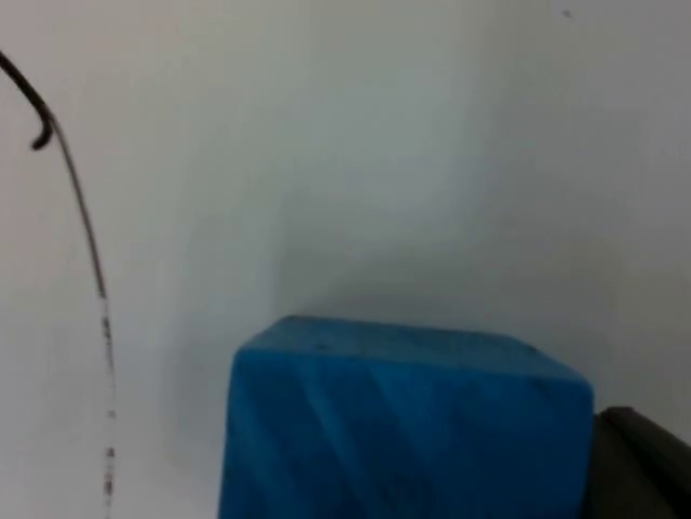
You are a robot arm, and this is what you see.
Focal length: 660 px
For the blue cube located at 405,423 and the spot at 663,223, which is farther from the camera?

spot at 663,223

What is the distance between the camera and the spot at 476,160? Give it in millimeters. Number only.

132

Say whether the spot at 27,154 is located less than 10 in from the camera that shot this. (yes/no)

Yes

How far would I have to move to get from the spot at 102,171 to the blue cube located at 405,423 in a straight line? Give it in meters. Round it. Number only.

0.09

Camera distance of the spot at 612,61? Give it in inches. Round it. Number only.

5

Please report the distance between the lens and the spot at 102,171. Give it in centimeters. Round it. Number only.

14

